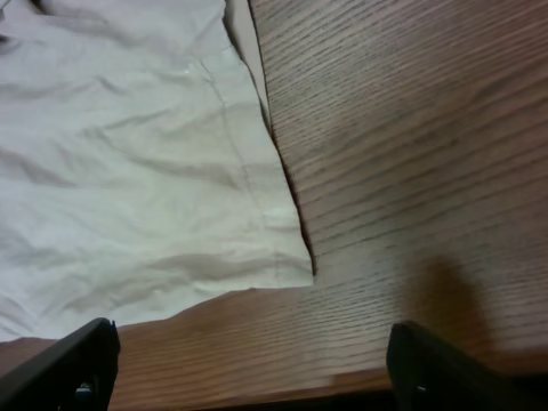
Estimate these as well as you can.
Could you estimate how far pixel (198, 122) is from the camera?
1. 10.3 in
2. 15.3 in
1
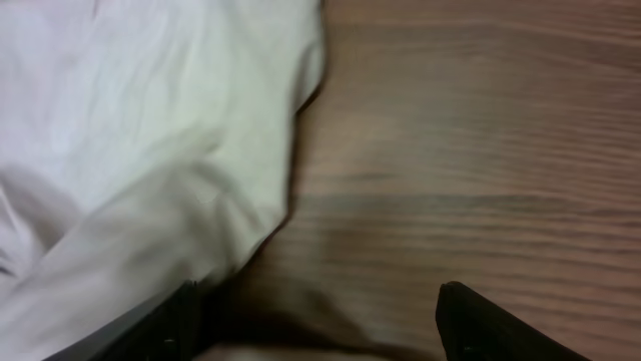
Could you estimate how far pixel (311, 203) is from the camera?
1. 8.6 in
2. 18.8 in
1
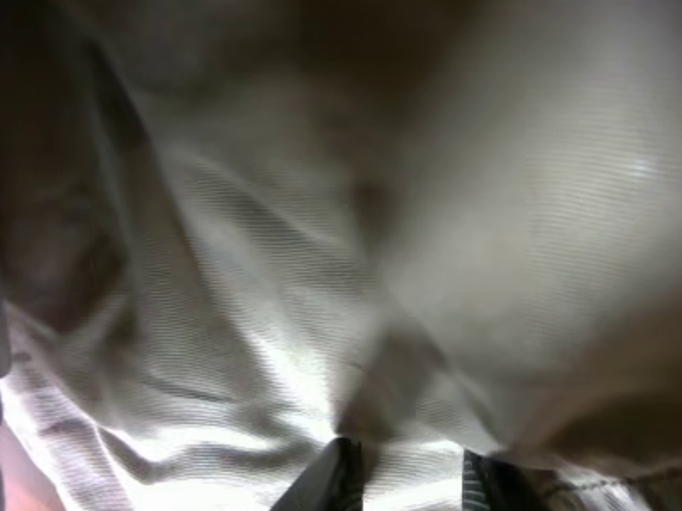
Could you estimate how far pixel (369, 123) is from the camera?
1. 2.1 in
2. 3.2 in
2
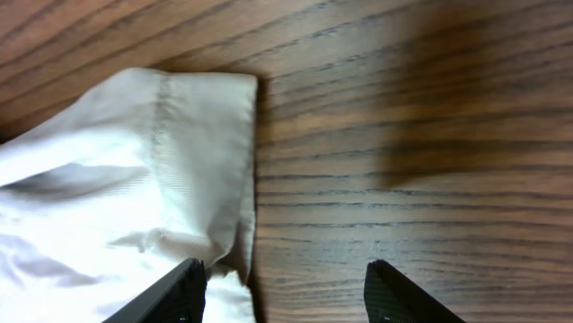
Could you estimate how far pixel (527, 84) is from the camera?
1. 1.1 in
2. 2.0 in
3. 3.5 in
3
